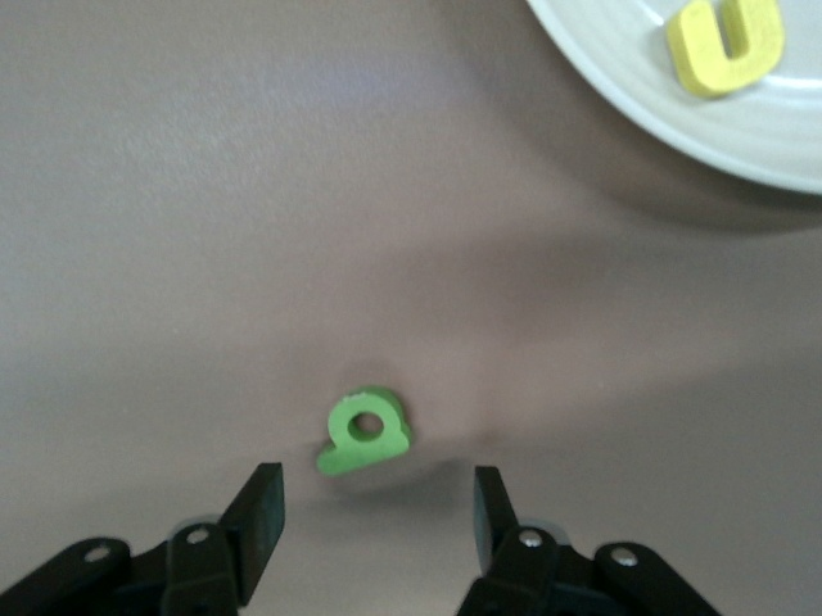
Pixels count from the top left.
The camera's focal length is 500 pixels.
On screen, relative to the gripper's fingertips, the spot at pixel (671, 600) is lower.
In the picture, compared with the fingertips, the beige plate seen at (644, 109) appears higher.
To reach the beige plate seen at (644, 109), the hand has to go right.
